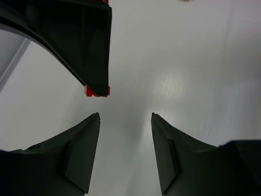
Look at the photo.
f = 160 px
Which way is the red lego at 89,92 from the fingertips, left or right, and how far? 3.6 cm left
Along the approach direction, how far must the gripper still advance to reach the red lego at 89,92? 2.6 cm
